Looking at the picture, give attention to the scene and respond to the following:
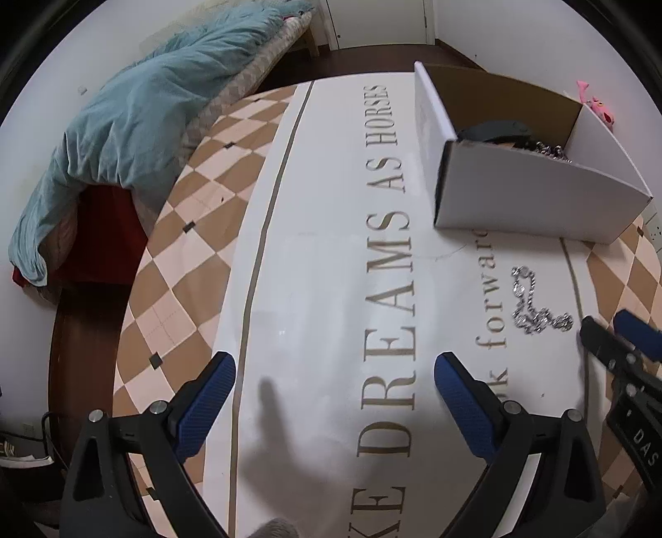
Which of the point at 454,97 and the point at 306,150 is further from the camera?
the point at 306,150

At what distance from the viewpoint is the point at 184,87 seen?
268 millimetres

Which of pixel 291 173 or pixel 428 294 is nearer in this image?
pixel 428 294

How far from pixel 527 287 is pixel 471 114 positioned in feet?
0.517

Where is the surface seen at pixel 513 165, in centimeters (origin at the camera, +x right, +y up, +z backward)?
(8.8, 5.6, -9.1)

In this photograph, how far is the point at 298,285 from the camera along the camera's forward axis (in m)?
0.156

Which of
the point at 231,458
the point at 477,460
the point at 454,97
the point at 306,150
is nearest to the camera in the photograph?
the point at 477,460

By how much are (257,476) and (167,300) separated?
148 millimetres

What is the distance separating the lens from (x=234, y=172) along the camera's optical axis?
0.724ft

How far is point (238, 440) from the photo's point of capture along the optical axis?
122 mm

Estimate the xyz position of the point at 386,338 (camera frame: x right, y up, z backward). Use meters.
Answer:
(0.029, -0.031, -0.133)

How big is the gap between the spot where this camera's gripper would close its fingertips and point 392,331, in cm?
3.4

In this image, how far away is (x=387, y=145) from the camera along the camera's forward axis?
19.5 cm

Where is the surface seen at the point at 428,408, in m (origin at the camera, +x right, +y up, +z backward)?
(0.049, -0.066, -0.113)

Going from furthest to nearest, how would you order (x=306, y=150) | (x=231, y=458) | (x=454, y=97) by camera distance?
1. (x=306, y=150)
2. (x=454, y=97)
3. (x=231, y=458)

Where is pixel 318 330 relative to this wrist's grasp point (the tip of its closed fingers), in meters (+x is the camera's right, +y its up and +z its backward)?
(-0.008, 0.007, -0.012)

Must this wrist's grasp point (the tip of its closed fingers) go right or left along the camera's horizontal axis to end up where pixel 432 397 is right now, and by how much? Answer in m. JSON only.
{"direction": "right", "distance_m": 0.052}

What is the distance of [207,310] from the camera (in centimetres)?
16.2

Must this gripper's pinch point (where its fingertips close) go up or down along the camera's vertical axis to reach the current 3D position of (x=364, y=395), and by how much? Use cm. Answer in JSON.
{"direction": "down", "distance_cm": 2.5}

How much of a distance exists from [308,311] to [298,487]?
10.6 centimetres

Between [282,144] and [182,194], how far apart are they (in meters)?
0.120

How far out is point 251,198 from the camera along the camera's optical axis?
19.8cm

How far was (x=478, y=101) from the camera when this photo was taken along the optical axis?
15.0 centimetres

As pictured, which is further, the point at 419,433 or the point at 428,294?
the point at 428,294

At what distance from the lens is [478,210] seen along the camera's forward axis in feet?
0.420

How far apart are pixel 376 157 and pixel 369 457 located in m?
0.211

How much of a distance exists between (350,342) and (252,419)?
0.243 feet
